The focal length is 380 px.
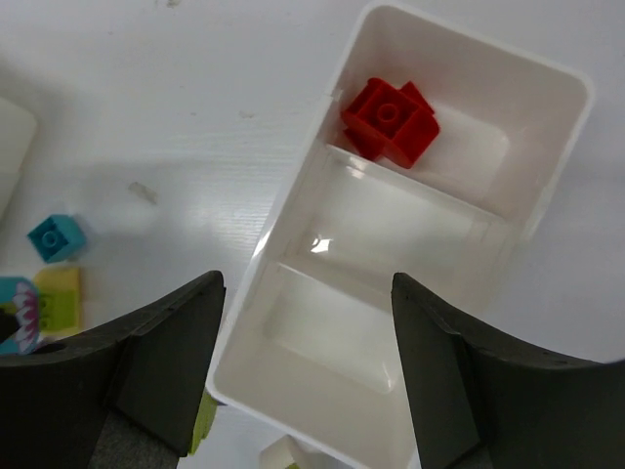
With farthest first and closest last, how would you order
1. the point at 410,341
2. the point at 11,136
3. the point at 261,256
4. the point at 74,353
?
the point at 11,136, the point at 261,256, the point at 410,341, the point at 74,353

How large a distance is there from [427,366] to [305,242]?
227mm

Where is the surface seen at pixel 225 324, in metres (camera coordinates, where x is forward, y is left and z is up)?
(0.238, 0.060, -0.058)

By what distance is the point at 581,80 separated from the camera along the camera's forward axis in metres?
0.212

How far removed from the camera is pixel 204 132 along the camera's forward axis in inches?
13.11

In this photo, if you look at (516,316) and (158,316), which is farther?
(516,316)

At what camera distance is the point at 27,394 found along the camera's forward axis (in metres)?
0.052

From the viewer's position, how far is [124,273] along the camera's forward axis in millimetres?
345

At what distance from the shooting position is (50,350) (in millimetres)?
75

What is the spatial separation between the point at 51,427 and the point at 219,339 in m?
0.185

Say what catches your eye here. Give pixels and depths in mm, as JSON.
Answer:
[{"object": "tray", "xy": [576, 93], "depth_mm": 217}, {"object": "red brick", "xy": [391, 121], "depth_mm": 249}]

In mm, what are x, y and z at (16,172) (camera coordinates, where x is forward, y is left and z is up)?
(350, 282, 55)

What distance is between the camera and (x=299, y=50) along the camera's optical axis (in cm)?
32.1

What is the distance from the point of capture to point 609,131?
29.5 centimetres

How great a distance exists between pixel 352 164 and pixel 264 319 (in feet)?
0.477

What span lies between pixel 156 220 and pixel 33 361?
297 mm

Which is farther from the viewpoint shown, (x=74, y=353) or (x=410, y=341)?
(x=410, y=341)

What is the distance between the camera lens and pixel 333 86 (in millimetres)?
228
